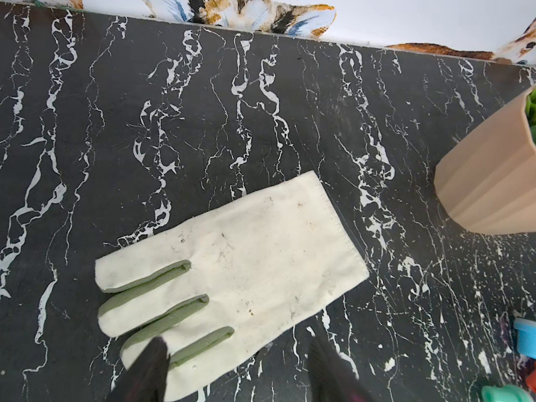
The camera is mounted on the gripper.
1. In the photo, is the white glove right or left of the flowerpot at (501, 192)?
left
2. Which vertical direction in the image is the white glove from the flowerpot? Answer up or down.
down
